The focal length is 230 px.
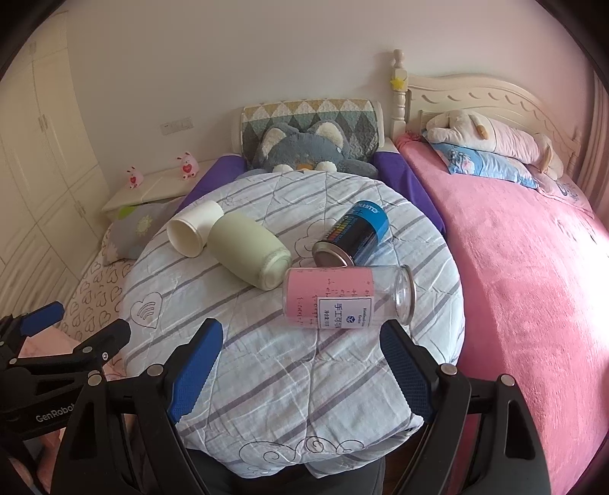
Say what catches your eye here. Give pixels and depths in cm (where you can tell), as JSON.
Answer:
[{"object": "pink-filled clear jar", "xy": [346, 297]}, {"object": "pale green cup", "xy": [249, 255], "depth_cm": 28.0}, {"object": "pink bed", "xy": [533, 267]}, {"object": "blue-black can", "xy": [352, 234], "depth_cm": 28.1}]

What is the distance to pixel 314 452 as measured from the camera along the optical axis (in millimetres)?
171

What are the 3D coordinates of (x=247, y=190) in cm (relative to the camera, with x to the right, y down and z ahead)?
(-11.8, -15.7, 49.9)

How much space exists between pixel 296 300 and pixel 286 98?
1.240 metres

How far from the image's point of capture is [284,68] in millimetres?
930

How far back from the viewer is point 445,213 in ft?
2.121

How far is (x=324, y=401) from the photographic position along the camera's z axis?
20.1 cm

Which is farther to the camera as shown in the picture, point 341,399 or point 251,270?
point 251,270

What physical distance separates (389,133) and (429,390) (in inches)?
53.12

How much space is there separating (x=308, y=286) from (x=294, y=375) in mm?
96

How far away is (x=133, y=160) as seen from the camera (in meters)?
1.347

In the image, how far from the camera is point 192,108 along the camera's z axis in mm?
1100

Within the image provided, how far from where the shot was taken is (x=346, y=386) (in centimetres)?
20.9

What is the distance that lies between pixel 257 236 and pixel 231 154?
100.3cm

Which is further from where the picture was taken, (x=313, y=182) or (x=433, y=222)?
(x=433, y=222)

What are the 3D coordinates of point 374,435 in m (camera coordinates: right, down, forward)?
(0.072, 0.171, 0.175)

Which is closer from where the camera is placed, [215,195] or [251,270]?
[251,270]

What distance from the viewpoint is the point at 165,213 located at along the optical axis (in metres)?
1.015
